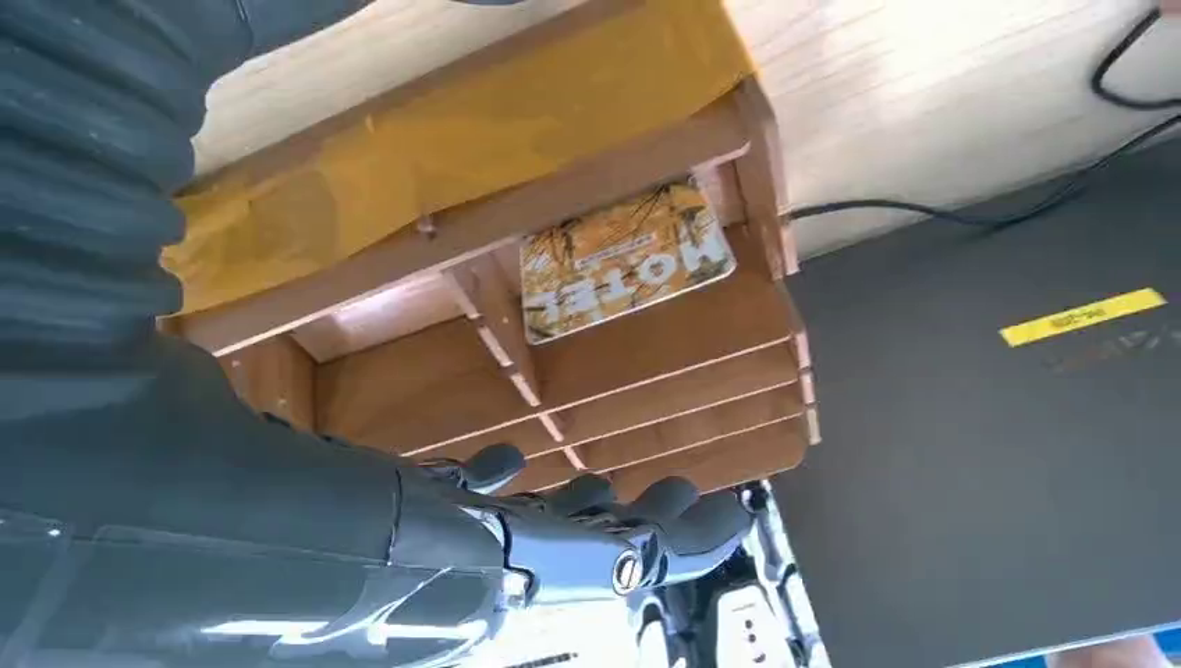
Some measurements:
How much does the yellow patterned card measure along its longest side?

Estimated 56 millimeters.

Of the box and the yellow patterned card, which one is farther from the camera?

The box.

